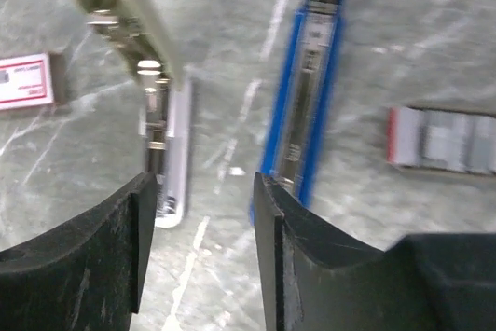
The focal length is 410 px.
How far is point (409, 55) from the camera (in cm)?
25.5
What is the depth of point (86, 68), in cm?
29.7
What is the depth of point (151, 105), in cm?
24.8
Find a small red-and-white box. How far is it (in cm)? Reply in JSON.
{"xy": [10, 82], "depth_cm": 29.1}
